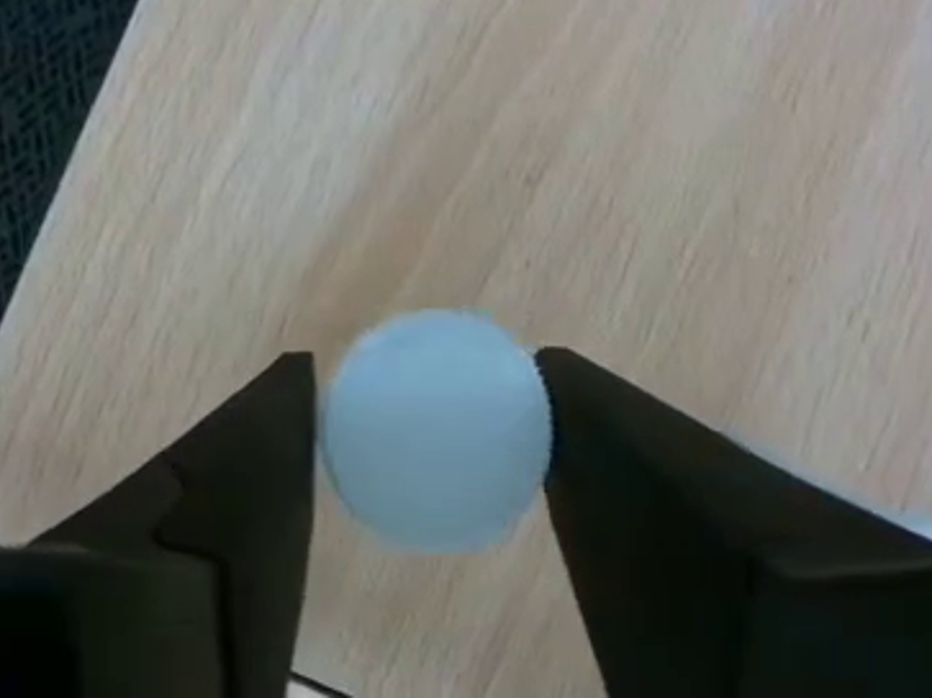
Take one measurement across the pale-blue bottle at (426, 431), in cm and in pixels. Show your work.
Real size ≈ 2.5 cm
Edges: (319, 431), (550, 431)
Apparent size = 550 − 319 = 231 px
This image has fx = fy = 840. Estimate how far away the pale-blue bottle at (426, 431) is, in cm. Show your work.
Distance from the camera = focal length × real size ÷ apparent size = 840 × 2.5 ÷ 231 = 9.1 cm
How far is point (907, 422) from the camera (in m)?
0.152
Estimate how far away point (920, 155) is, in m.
0.152
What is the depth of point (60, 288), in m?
0.154
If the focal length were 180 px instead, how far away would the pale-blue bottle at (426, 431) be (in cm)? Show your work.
Distance from the camera = focal length × real size ÷ apparent size = 180 × 2.5 ÷ 231 = 1.9 cm
